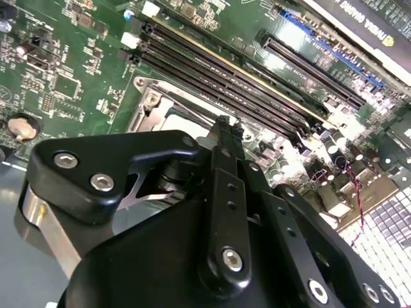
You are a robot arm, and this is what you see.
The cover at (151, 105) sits 18.7 cm from the camera.
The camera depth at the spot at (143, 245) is 6.3 cm.
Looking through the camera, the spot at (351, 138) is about 21.1 cm away.
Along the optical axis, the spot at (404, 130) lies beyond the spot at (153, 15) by 6.2 cm.
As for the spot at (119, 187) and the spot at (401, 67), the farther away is the spot at (401, 67).
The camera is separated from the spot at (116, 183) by 7.5 cm.
